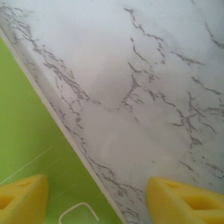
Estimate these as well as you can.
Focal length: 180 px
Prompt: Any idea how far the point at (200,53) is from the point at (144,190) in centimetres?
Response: It's about 7.4 cm.

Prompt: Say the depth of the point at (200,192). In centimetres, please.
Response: 7.4 cm or so.

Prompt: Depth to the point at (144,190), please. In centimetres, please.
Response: 9.5 cm.

